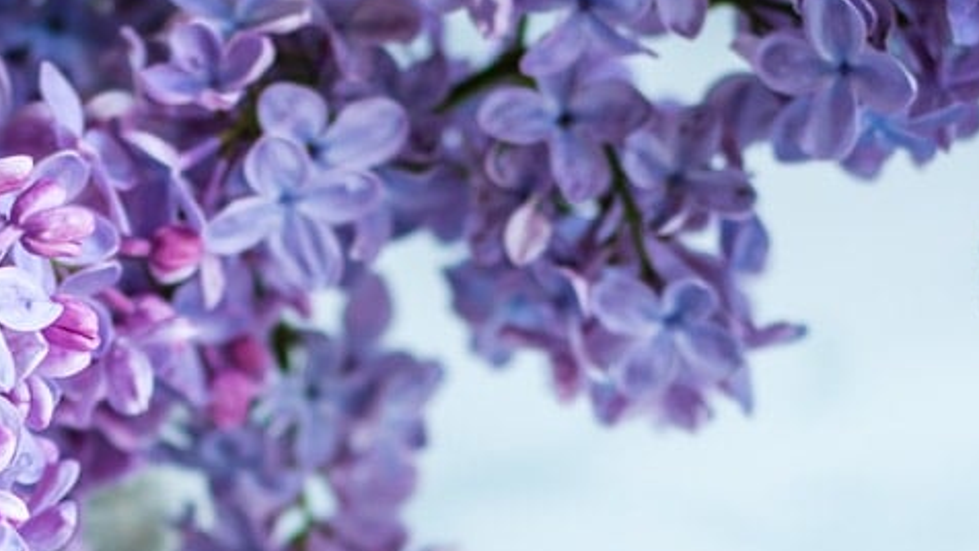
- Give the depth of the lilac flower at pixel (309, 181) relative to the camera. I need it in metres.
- The camera is 0.617m from the lilac flower at pixel (309, 181).
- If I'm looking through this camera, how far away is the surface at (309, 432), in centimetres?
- 67.8cm or so.
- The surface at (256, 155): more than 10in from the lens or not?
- Yes.
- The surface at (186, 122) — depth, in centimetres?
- Looks like 62.2cm.
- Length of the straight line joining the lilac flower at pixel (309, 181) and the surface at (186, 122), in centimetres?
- I get 2.0cm.
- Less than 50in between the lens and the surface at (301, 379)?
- Yes.
